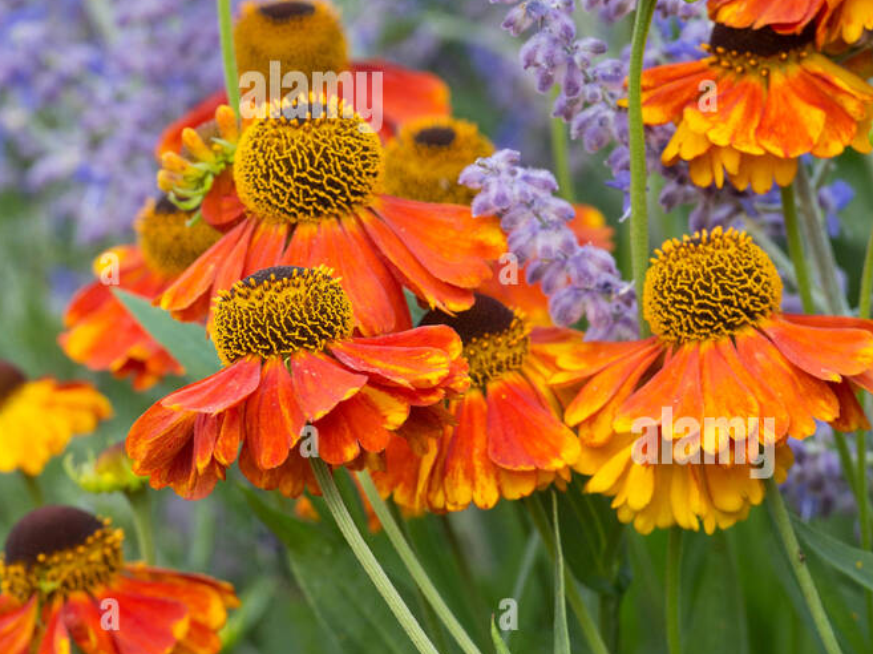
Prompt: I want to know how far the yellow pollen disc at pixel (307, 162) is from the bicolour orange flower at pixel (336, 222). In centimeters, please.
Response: about 1.2 cm

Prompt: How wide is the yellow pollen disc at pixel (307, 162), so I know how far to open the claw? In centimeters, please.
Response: about 2.4 cm

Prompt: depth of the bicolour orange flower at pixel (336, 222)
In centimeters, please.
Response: about 42.9 cm

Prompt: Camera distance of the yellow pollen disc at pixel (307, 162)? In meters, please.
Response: about 0.425 m

